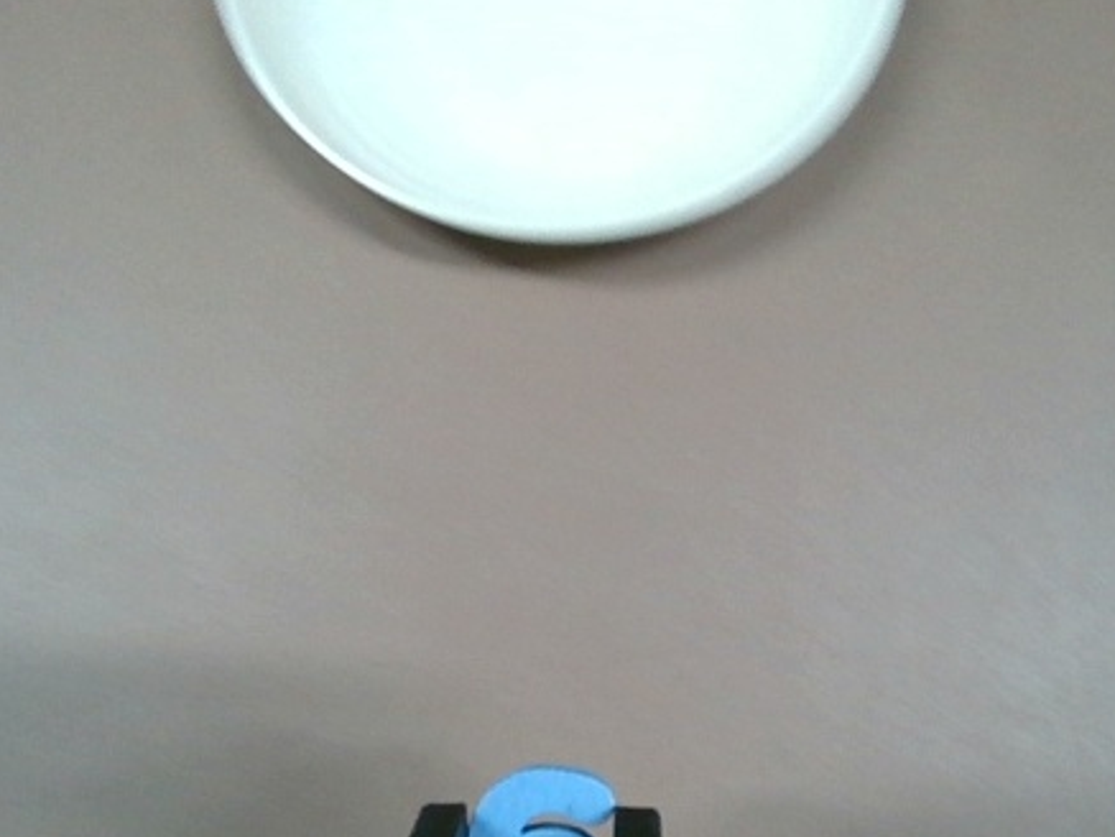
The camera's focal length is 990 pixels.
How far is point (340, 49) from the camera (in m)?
0.281
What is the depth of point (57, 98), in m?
0.298
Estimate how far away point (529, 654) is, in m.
0.275
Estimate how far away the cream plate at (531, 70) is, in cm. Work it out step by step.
True span ≈ 17.4 cm
Edges: (248, 70), (876, 70)
Span in pixels = 876 - 248 = 628 px
Depth = focal length · true span / span in pixels = 990 · 17.4 / 628 = 27.4 cm
